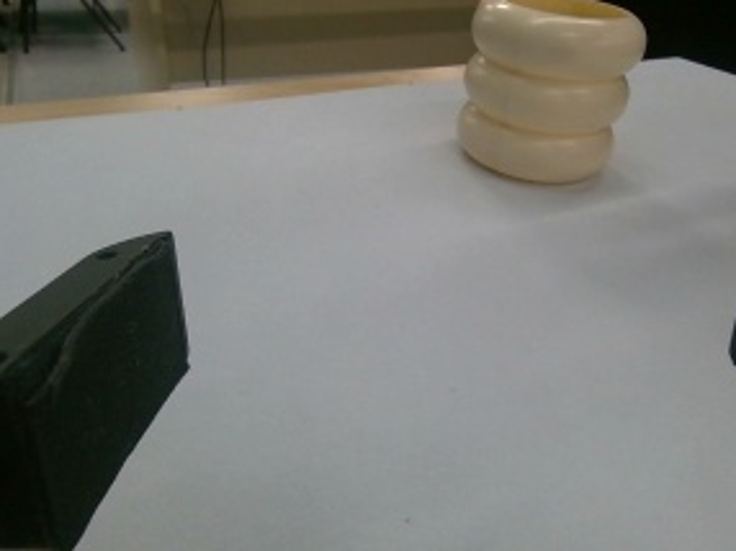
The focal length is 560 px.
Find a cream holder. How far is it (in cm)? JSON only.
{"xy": [559, 42], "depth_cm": 30.2}
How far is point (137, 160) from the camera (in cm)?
33.3
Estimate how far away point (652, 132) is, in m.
0.453
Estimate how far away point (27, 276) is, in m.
0.236
